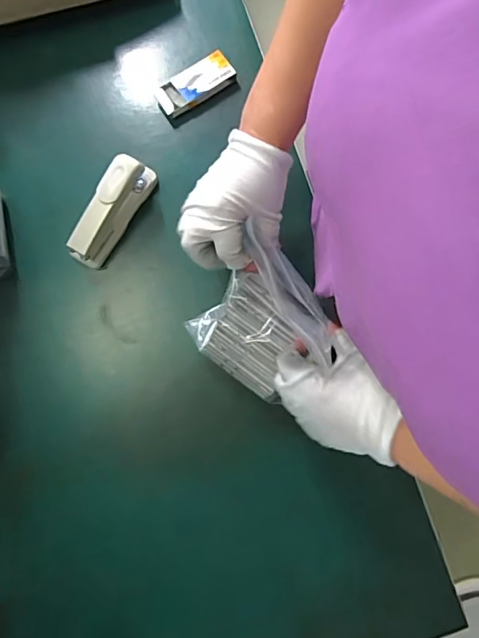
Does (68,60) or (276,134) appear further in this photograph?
(68,60)

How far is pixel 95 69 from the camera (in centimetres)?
54.7

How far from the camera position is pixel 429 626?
0.463 metres

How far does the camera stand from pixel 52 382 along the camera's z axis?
0.505 meters

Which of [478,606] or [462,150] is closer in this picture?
[462,150]

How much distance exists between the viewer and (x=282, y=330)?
452mm

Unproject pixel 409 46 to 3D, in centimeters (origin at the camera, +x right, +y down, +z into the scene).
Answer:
(7.3, -11.8, 18.8)

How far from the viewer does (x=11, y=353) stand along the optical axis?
0.504 metres

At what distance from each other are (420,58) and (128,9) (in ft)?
1.611

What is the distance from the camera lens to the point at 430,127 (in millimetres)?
186

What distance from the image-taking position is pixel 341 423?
1.245 feet

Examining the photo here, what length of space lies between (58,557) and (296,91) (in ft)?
1.585

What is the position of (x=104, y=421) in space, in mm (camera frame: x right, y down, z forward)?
(-138, 103, 513)

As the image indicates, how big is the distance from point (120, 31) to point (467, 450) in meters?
0.583

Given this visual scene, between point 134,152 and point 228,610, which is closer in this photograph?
point 228,610

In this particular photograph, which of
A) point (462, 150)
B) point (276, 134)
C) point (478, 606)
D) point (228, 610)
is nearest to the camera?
point (462, 150)

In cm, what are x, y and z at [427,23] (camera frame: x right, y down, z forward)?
(7.8, -12.3, 18.0)

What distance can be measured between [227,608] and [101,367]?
0.262 meters

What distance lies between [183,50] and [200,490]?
50.1 centimetres

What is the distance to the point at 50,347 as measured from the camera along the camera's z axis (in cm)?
50.4

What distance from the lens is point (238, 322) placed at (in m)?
0.451

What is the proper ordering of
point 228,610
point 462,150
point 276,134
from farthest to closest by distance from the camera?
point 228,610
point 276,134
point 462,150

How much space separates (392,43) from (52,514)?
50.6 cm
